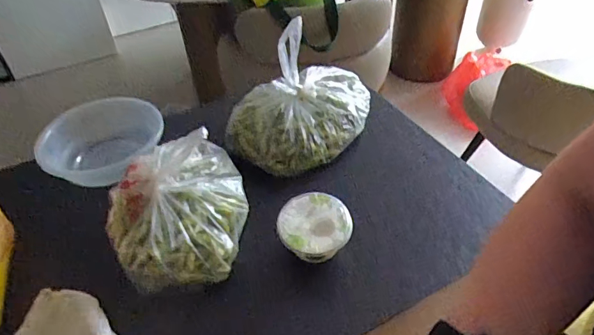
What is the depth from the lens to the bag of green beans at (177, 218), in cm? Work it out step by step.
Edges: (201, 126), (201, 283)
Actual span parallel to the image plane: about 21.0 cm
Apparent span = 283 - 126 = 157 px
Focal length: about 430 px
Distance = focal length * actual span / apparent span = 430 * 21.0 / 157 = 57.5 cm
